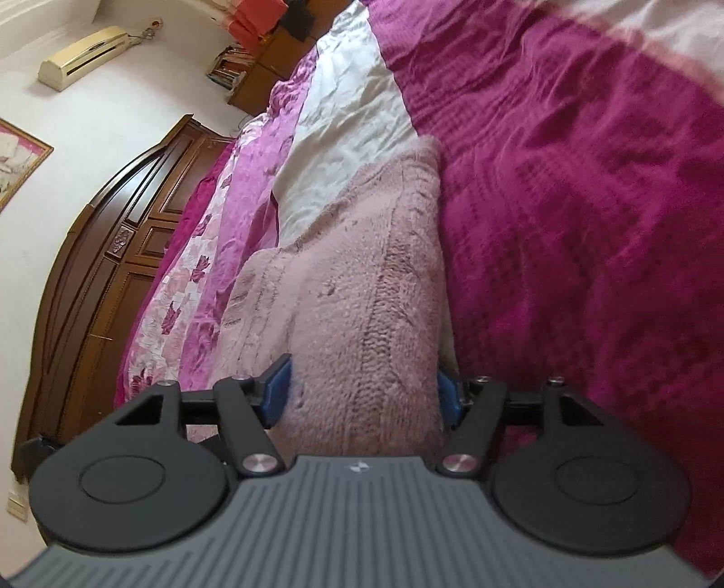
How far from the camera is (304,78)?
112.1 centimetres

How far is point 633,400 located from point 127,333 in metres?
1.32

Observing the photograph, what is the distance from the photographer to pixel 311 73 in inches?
41.24

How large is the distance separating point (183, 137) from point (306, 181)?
1.76m

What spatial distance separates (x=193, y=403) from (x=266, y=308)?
188mm

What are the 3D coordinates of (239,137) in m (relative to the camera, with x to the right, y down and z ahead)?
(-0.566, -0.678, 1.408)

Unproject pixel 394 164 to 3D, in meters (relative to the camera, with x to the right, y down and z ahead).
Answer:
(0.026, -0.090, 0.244)

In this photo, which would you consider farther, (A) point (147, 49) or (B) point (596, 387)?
(A) point (147, 49)

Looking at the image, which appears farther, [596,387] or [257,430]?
[596,387]

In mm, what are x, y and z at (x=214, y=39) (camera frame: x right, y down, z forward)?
(-1183, -1973, 2023)

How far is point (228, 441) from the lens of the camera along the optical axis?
0.207 ft

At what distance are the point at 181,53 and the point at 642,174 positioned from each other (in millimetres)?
3210

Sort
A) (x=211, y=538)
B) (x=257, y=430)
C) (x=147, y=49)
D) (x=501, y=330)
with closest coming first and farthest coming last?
(x=211, y=538) < (x=257, y=430) < (x=501, y=330) < (x=147, y=49)

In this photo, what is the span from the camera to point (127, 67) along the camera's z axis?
165.3 cm

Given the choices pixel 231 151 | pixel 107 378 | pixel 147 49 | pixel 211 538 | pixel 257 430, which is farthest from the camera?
pixel 147 49

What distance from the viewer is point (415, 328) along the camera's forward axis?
11.9cm

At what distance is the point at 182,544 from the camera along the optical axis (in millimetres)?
33

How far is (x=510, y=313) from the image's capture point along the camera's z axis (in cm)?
14.1

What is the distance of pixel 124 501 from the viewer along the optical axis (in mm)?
37

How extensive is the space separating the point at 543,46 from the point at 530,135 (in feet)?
0.32

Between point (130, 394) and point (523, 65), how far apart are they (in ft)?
3.38

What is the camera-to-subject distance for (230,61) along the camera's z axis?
6.971ft

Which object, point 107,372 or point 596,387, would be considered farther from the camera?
point 107,372
